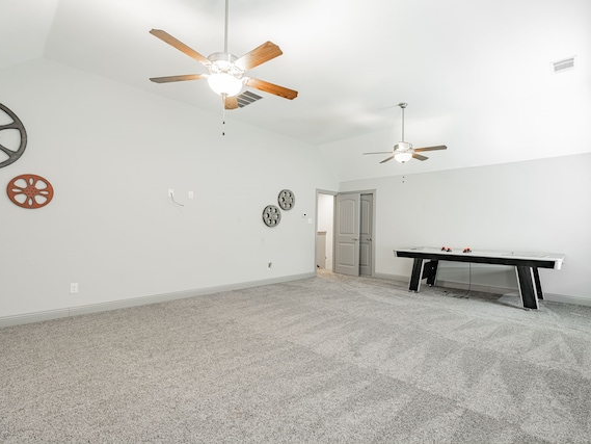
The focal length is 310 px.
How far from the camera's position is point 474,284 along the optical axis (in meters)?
5.80

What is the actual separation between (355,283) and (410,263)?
1.30 metres

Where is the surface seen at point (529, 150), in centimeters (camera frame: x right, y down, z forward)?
(394, -121, 506)

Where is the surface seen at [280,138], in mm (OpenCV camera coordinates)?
(-292, -1746, 6538)

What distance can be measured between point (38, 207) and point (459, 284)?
6794 mm

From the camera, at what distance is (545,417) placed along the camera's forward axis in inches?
73.4

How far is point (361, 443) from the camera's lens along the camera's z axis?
1.65m

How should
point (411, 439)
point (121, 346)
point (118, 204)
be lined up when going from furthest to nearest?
point (118, 204) → point (121, 346) → point (411, 439)

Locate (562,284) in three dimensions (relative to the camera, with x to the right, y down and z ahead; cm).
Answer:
(431, 100, 482)

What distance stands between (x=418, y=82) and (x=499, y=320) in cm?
324

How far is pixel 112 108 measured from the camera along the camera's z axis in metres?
4.37

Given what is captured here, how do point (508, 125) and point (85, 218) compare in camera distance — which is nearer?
point (85, 218)

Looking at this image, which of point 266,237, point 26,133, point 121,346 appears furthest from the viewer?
point 266,237

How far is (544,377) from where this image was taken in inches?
93.0

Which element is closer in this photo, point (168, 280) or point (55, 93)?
point (55, 93)

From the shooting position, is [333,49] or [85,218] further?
[85,218]

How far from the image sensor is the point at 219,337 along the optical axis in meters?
3.30

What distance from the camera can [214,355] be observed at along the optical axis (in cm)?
285

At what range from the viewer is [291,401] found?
6.78 feet

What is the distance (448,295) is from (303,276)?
9.76ft

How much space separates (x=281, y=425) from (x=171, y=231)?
3.77m

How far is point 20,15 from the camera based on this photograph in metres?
2.88

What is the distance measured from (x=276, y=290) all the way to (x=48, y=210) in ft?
11.4
